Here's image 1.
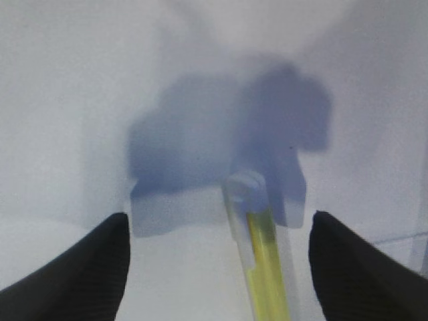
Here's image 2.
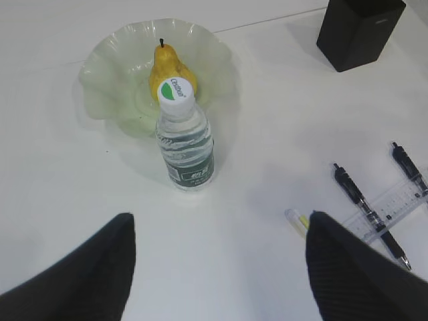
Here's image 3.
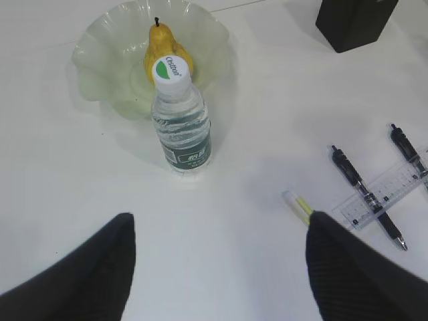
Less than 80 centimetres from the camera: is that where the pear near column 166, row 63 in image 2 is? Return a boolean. true
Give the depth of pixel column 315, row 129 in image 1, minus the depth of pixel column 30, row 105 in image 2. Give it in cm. -38.9
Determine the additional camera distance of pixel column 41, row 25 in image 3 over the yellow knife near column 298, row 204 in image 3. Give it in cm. 16.2
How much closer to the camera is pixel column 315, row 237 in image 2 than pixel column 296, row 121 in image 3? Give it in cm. 35.1
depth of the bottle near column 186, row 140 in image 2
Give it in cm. 32.3
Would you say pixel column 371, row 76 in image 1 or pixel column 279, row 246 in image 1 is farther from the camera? pixel column 279, row 246 in image 1
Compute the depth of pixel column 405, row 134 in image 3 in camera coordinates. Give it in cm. 44.4
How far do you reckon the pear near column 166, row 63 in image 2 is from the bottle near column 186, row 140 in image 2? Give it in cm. 16.1
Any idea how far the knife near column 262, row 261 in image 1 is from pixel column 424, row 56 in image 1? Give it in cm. 9.2
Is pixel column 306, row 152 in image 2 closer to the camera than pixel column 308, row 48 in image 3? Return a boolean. true
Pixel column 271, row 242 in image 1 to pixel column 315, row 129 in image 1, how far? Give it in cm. 4.5
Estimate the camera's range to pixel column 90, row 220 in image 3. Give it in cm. 40.1
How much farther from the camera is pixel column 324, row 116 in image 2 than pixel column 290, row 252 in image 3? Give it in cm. 10.8
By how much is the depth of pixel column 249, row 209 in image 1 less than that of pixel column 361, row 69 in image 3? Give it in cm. 38.5
